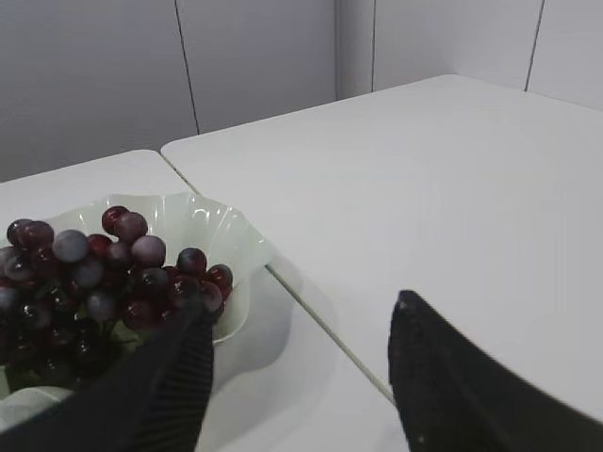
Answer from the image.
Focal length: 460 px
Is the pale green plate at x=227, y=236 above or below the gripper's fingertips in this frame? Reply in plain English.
The pale green plate at x=227, y=236 appears above the gripper's fingertips in the frame.
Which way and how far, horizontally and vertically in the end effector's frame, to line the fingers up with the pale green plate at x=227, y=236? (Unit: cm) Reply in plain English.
In the gripper's frame, pointing the fingers straight at the pale green plate at x=227, y=236 calls for a shift of 5.5 cm left and 10.5 cm down.
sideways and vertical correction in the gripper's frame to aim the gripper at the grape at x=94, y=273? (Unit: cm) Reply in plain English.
To line the gripper up with the grape at x=94, y=273 in its own frame, it should move 11.6 cm left and 7.3 cm down.
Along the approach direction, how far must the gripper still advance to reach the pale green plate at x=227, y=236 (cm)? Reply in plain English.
Roughly 23.6 cm ahead of the tips.
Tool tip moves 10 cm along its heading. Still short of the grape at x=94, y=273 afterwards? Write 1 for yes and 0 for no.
1
